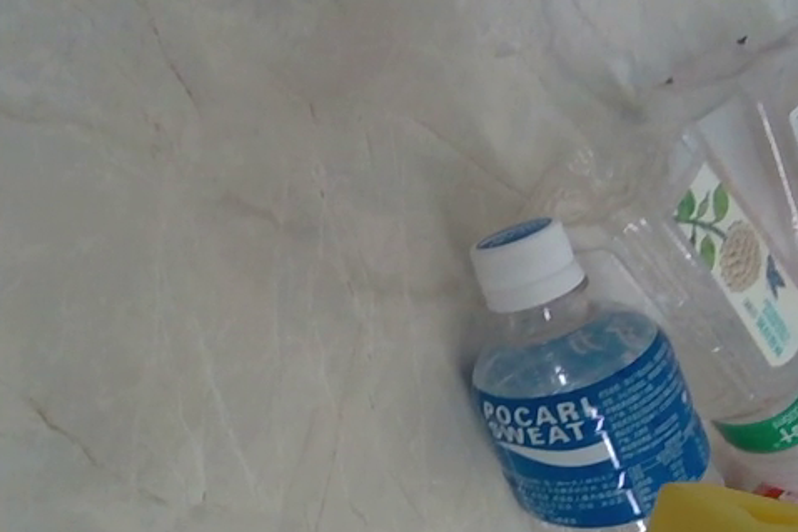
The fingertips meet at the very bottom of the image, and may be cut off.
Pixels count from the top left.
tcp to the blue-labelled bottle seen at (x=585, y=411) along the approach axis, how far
81 mm.
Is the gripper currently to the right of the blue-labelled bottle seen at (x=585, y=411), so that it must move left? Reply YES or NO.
NO.
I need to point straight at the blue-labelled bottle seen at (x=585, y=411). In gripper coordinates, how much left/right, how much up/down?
Right: 76 mm, down: 45 mm.
